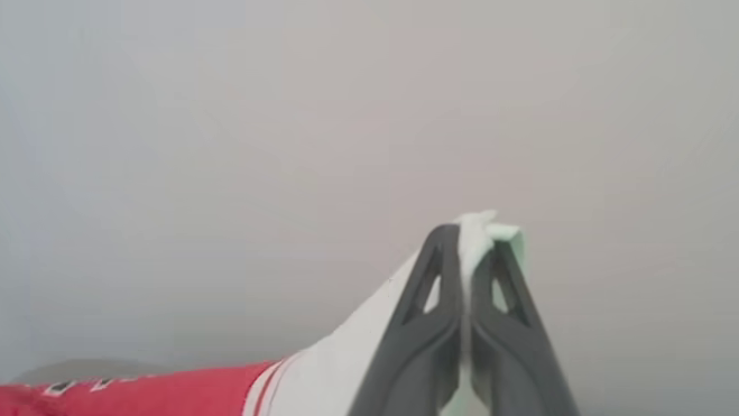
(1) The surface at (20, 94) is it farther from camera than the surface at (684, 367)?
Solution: Yes
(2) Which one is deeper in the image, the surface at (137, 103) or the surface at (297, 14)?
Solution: The surface at (137, 103)
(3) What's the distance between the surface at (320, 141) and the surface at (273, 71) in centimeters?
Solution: Roughly 8.4 cm
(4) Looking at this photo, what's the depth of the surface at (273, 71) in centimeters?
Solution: Roughly 57.1 cm
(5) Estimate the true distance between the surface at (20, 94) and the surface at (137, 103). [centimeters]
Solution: Roughly 16.1 cm
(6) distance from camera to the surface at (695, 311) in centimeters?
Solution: Roughly 51.3 cm
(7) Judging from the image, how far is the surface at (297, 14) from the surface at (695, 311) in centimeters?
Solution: Roughly 48.5 cm
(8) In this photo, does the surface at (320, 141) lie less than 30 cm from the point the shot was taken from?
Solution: No
